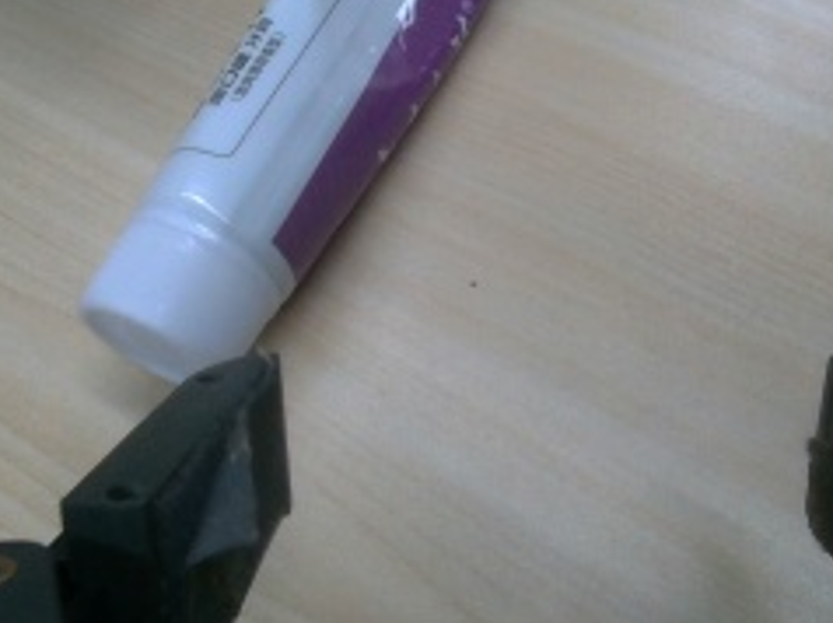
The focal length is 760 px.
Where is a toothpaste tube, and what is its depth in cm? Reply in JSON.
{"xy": [302, 120], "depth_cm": 13.6}
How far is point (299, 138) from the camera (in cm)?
13.5
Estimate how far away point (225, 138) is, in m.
0.13
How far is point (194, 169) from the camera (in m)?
0.13
